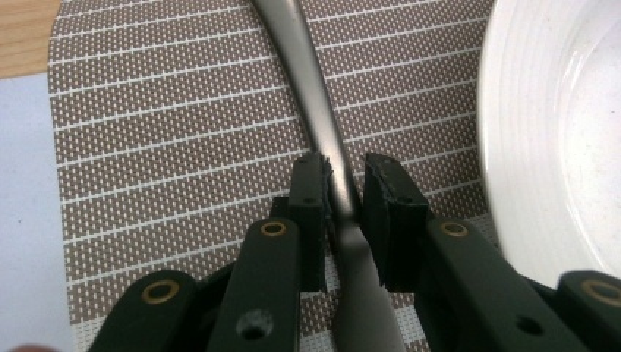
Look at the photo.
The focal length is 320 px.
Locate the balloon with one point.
I can't find the balloon in this picture.
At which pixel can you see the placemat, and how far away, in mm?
(167, 147), 111 mm
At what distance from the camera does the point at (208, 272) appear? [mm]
104 mm
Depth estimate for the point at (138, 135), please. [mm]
111 mm
